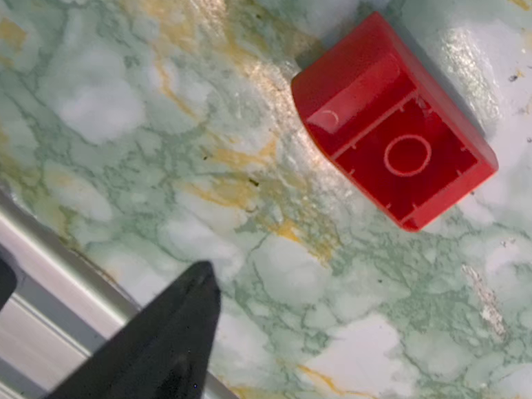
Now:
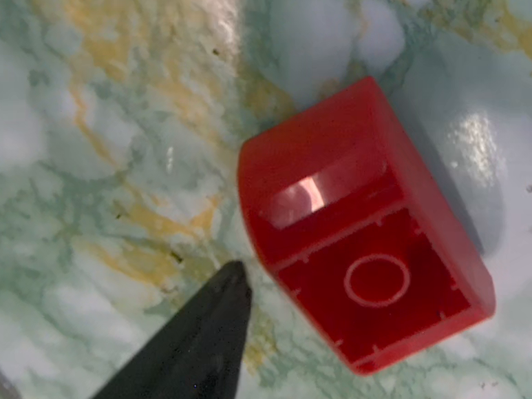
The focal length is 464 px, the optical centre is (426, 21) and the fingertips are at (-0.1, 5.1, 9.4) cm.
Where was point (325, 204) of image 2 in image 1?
[361, 106]
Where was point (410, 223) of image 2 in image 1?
[424, 105]
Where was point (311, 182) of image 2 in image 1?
[347, 92]
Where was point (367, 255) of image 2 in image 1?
[397, 137]
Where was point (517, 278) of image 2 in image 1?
[514, 152]
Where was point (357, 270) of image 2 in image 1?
[392, 150]
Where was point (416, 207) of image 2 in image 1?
[427, 94]
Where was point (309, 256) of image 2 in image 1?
[356, 143]
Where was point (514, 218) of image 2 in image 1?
[504, 104]
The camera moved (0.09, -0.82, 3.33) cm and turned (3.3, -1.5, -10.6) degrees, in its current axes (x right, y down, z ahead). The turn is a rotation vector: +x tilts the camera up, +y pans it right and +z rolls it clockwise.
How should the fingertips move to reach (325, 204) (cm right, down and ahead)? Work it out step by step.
Same point in image 1: (361, 106)
Lens distortion: small
Without the rotation = (361, 106) rotated by (-3.3, 1.5, 10.6) degrees = (356, 121)
Shift in y = 121 − 204 = -83 px
Pixels from centre = 121 − 21 = 100 px
Depth = (focal length × move down − pixels from centre × move ahead) ÷ shift = (464 × (-0.82) − 100 × 3.33) ÷ (-83) = (-380.48 − 333) ÷ (-83) = -713.48 ÷ (-83) = 8.6 cm
Right of the camera ≈ -1.9 cm
Down from the camera ≈ 3.2 cm
Offset = (right, down, depth) − fingertips = (-1.9, 3.2, 8.6) − (-0.1, 5.1, 9.4) = (-1.8, -1.9, -0.8) cm
Between the fingers? no
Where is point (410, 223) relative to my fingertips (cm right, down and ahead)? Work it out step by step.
Same point in image 1: (424, 105)
Lens distortion: small
Without the rotation = (424, 105) rotated by (-3.3, 1.5, 10.6) degrees = (418, 132)
Shift in y = 132 − 223 = -91 px
Pixels from centre = 132 − 21 = 111 px
Depth = (focal length × move down − pixels from centre × move ahead) ÷ shift = (464 × (-0.82) − 111 × 3.33) ÷ (-91) = (-380.48 − 369.63) ÷ (-91) = -750.11 ÷ (-91) = 8.2 cm
Right of the camera ≈ -0.3 cm
Down from the camera ≈ 3.4 cm
Offset = (right, down, depth) − fingertips = (-0.3, 3.4, 8.2) − (-0.1, 5.1, 9.4) = (-0.2, -1.7, -1.2) cm
Between the fingers? no
